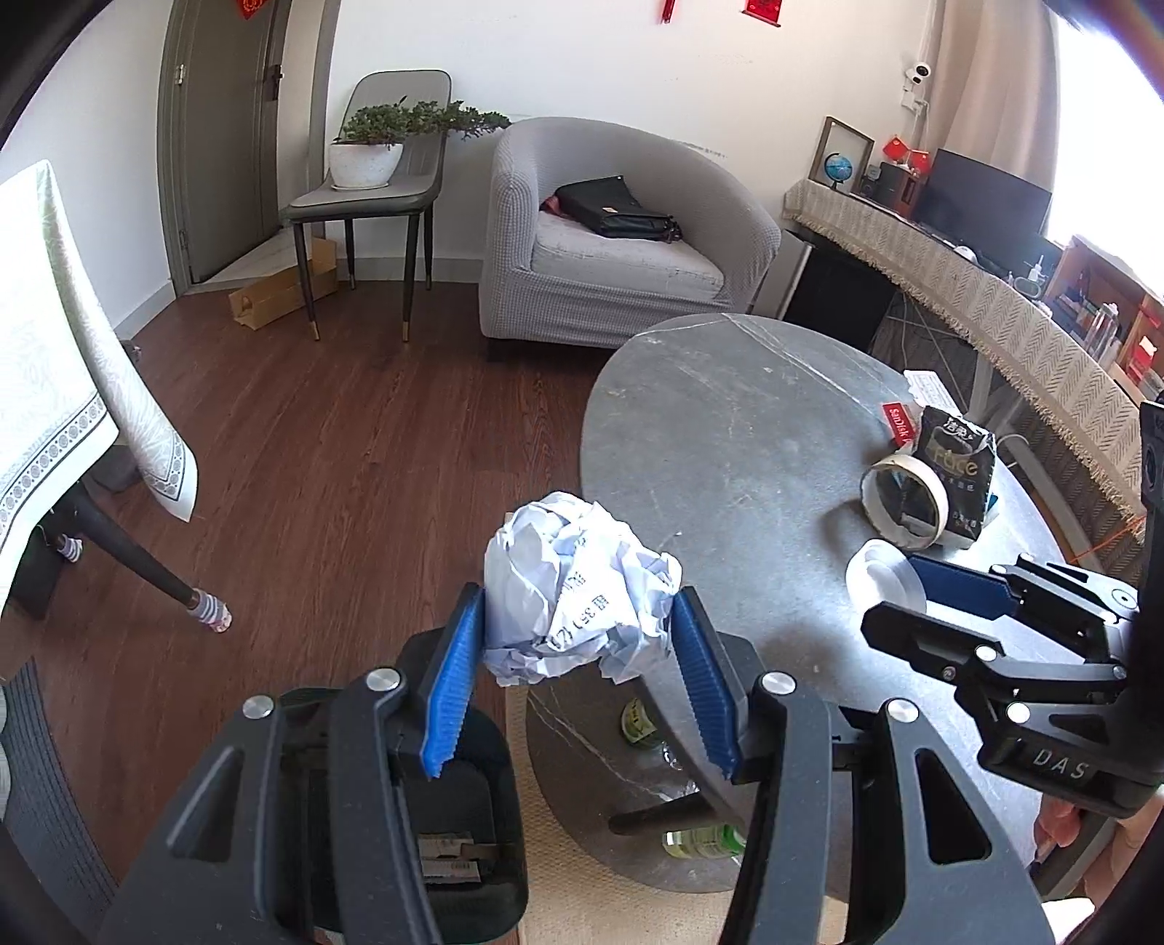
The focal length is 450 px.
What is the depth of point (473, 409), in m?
1.028
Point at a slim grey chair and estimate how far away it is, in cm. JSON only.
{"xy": [380, 197], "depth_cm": 89.5}
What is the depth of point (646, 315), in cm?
104.1
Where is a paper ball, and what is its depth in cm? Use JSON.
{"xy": [575, 581], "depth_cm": 10.4}
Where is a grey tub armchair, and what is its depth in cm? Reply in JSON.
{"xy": [618, 239], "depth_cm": 102.8}
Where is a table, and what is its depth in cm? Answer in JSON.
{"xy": [727, 435], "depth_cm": 23.8}
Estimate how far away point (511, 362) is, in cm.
119.5
